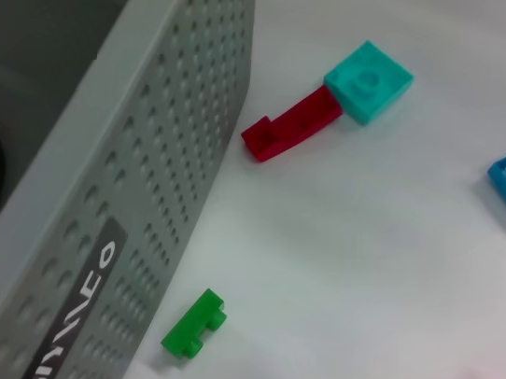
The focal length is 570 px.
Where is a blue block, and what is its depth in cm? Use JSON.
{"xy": [369, 79], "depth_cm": 28.5}
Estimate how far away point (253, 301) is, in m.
0.261
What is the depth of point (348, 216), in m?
0.273
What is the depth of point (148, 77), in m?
0.145
